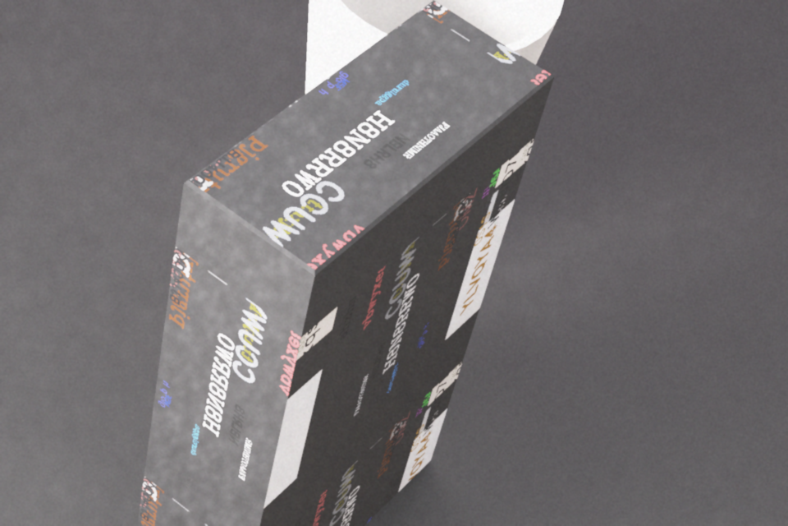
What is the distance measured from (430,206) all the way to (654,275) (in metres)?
0.229

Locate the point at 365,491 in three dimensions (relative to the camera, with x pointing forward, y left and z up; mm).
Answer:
(545, 8, -66)

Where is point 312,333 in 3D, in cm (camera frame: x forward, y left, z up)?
(42.9, 1.9, -1.6)

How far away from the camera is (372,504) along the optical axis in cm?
55.9

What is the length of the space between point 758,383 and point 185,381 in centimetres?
24.3

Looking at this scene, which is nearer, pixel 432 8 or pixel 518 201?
pixel 432 8

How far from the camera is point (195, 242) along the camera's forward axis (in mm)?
431

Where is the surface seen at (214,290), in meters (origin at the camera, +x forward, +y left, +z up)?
(0.436, 0.042, -0.006)

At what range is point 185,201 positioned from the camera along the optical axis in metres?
0.425

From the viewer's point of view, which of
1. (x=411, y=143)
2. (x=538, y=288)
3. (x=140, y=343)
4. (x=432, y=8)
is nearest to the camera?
(x=411, y=143)

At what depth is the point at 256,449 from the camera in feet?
1.515

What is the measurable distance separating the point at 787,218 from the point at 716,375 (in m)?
0.088

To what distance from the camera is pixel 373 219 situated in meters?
0.423

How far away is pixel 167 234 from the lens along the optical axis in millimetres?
632

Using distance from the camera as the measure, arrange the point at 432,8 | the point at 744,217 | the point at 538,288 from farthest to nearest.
the point at 744,217, the point at 538,288, the point at 432,8

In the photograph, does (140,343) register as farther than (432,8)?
Yes

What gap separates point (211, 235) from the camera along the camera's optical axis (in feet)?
1.396

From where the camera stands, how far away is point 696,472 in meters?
0.604

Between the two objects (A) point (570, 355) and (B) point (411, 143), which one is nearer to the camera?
(B) point (411, 143)

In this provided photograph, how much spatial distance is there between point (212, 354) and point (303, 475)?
52 millimetres

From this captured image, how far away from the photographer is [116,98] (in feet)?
2.203

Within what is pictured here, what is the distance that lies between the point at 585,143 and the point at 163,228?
0.546 feet
